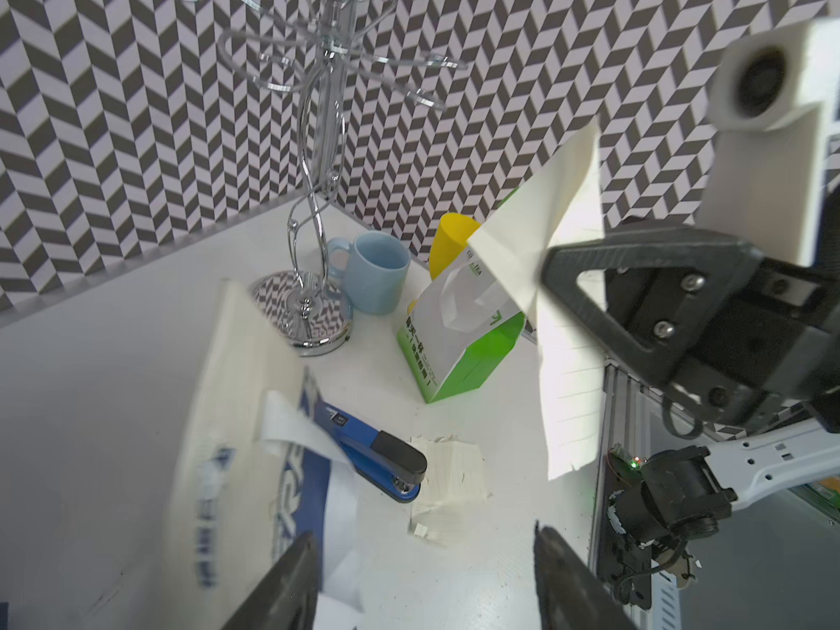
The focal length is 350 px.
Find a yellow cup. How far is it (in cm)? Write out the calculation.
Location: (459, 226)
Endpoints: (429, 266), (464, 216)
Span in pixels = √((464 - 429)² + (266 - 216)²) = 61 px
True span ≈ 8.7 cm
Depth = focal length × true span / span in pixels = 350 × 8.7 / 61 = 49.9 cm
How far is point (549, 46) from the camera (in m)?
0.495
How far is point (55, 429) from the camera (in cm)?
34.9
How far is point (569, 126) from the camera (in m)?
0.535
